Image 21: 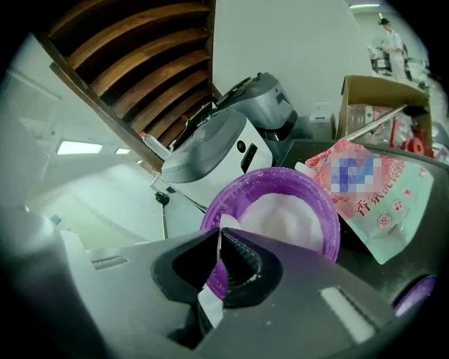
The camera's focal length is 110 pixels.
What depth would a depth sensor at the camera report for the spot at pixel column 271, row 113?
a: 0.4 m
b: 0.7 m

b

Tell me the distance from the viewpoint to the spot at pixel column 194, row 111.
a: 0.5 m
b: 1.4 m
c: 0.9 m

b

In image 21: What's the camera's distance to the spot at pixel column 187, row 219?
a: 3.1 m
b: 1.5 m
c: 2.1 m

c

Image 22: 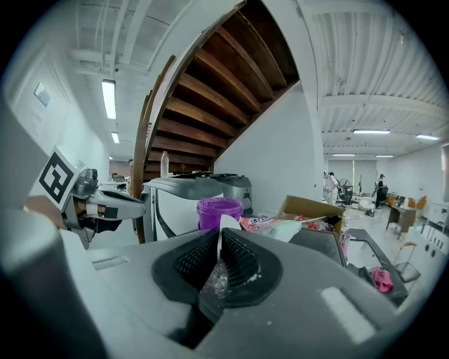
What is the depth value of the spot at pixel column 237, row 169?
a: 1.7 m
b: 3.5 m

a

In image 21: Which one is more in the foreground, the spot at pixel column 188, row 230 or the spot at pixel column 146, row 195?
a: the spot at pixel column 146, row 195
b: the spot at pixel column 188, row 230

b

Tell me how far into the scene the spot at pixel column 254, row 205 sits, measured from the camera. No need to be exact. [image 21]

0.2 m.

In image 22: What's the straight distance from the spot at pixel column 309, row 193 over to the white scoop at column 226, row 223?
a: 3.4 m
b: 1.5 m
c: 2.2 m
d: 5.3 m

b

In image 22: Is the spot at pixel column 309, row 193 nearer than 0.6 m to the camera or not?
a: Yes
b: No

b

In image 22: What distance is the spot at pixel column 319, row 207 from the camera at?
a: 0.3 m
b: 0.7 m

b

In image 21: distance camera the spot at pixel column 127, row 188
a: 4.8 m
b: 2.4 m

b

